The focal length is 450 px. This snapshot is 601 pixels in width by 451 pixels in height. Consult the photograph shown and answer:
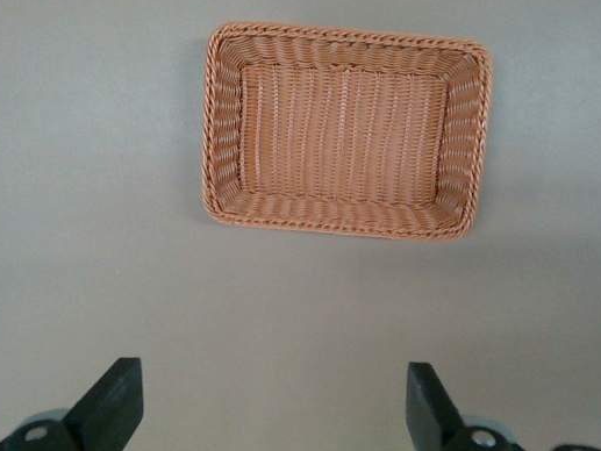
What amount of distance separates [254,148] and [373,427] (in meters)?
0.451

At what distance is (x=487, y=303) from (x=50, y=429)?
631 millimetres

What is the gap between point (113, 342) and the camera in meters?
0.667

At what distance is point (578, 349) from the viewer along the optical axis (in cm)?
65.5

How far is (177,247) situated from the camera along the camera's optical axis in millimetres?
639

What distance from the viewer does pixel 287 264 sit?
641 mm

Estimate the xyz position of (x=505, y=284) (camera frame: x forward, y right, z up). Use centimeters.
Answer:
(64.0, 29.2, -8.4)

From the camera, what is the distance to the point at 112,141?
614 millimetres

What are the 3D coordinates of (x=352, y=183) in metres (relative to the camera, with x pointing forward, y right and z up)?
(0.617, 0.072, 0.058)

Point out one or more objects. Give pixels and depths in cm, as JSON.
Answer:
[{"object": "empty brown wicker basket", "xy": [346, 35], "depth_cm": 52.8}]

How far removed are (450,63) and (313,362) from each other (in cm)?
45.1

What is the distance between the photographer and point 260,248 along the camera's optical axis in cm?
63.8

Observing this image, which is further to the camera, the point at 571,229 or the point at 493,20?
the point at 571,229

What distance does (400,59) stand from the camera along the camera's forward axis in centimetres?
56.0

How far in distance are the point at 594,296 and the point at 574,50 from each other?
1.129 feet

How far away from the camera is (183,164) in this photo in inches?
24.33

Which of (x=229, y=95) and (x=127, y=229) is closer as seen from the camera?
(x=229, y=95)
